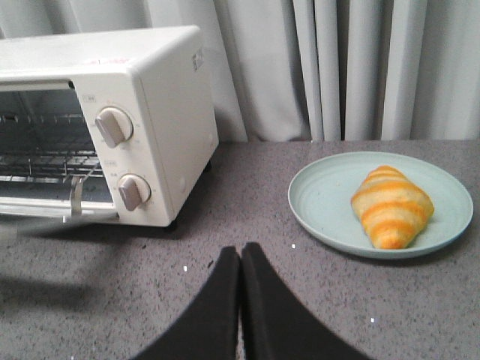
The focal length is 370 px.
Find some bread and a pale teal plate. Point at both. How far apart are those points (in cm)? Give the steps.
Bread: pixel (394, 209), depth ≈ 37.3 cm
Pale teal plate: pixel (322, 187), depth ≈ 48.7 cm
Difference across the image ≈ 5.0 cm
Depth difference = 48.7 - 37.3 = 11.4 cm
Straight-line distance = sqrt(difference across the image^2 + depth difference^2) = sqrt(5.0^2 + 11.4^2) = 12.4 cm
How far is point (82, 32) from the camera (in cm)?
60.0
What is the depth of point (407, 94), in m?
0.559
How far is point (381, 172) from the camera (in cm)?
43.3
